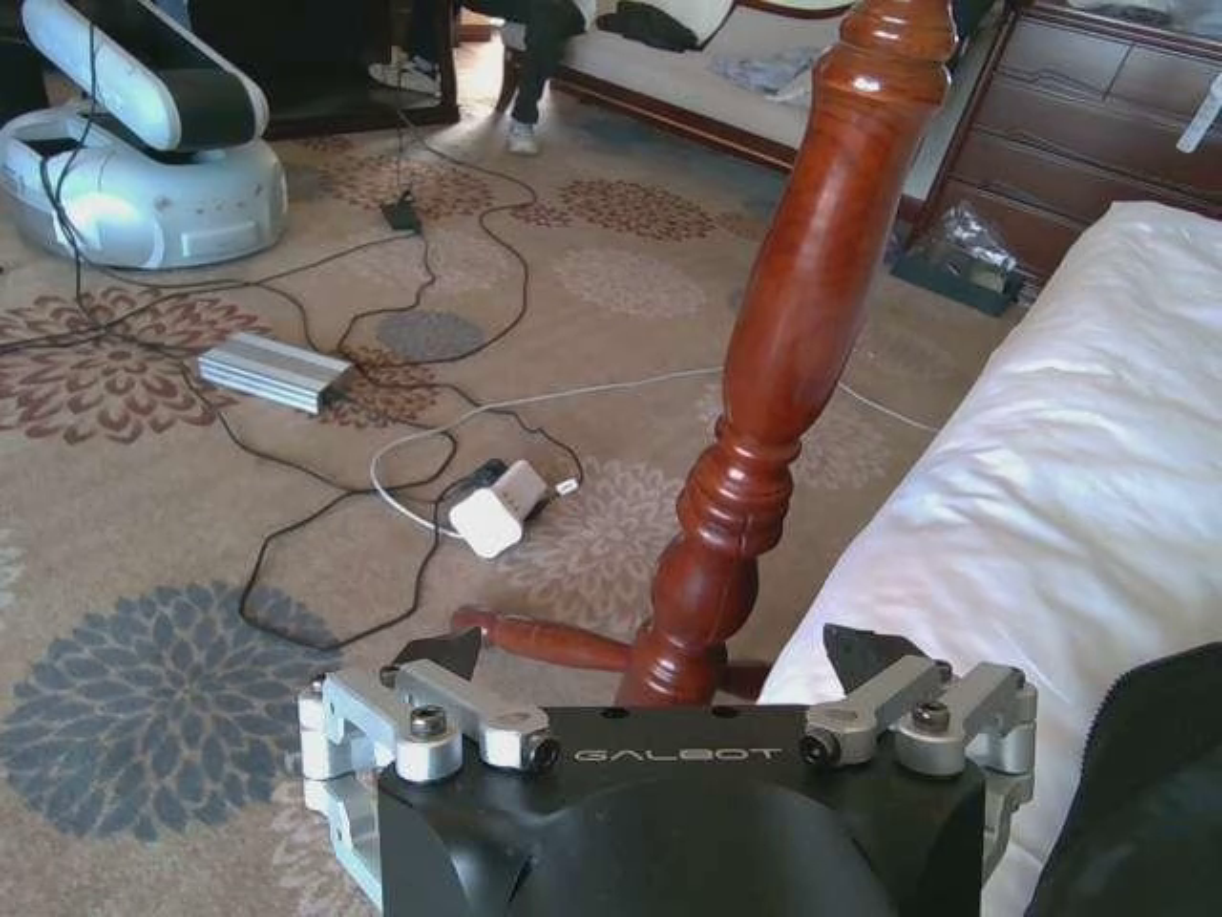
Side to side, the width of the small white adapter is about 0.10 meters.
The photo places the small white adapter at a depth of 1.20 meters.
